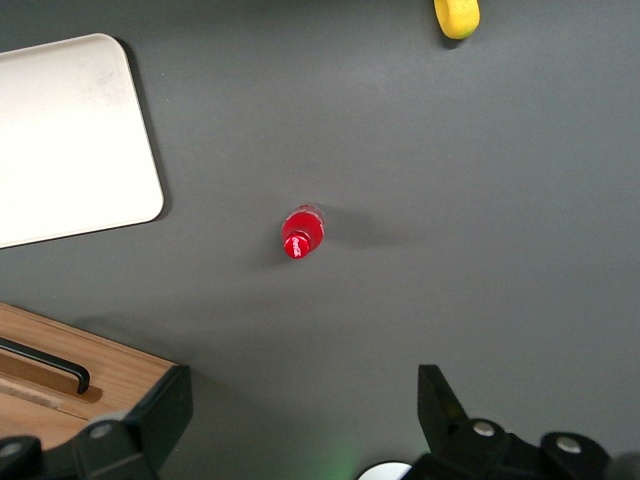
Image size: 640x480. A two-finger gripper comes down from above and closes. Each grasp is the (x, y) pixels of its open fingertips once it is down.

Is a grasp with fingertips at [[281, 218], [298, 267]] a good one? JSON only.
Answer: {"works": true}

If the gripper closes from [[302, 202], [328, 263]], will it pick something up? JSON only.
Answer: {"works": false, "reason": "slips"}

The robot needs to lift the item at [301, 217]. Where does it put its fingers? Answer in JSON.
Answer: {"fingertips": [[274, 232], [323, 239]]}

